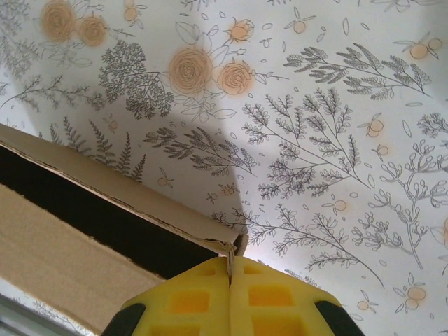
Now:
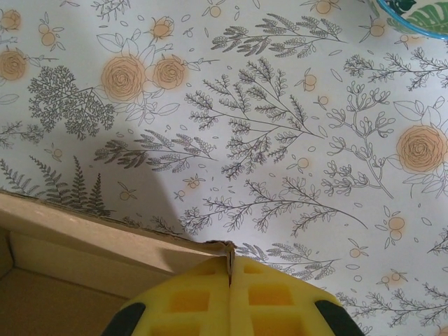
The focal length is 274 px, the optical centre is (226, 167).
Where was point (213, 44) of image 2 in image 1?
[287, 61]
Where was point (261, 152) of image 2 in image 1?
[301, 183]
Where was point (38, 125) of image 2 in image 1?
[102, 94]
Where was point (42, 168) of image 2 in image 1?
[97, 134]
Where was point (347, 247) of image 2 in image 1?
[357, 297]
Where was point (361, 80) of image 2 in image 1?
[432, 141]
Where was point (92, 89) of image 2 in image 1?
[158, 73]
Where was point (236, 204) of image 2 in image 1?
[262, 223]
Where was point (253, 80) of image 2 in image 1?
[316, 109]
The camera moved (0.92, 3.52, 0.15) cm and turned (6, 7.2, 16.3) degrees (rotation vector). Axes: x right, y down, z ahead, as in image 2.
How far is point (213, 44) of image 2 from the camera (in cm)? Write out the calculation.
In image 1: (287, 61)
Lens distortion: small
With the camera's turn undone = (287, 61) rotated by (-6, -7.2, -16.3) degrees = (224, 86)
Shift in y = 86 − 44 = 42 px
Pixels from centre = 86 − 167 = -81 px
Depth = (focal length × move down − pixels from centre × move ahead) / shift = (274 × 3.52 − (-81) × 0.15) / 42 = (964.48 − (-12.15)) / 42 = 976.63 / 42 = 23.3 cm
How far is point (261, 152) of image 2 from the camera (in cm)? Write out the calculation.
In image 1: (301, 183)
Lens distortion: small
With the camera's turn undone = (301, 183) rotated by (-6, -7.2, -16.3) degrees = (271, 194)
Shift in y = 194 − 152 = 42 px
Pixels from centre = 194 − 167 = 27 px
Depth = (focal length × move down − pixels from centre × move ahead) / shift = (274 × 3.52 − 27 × 0.15) / 42 = (964.48 − 4.05) / 42 = 960.43 / 42 = 22.9 cm
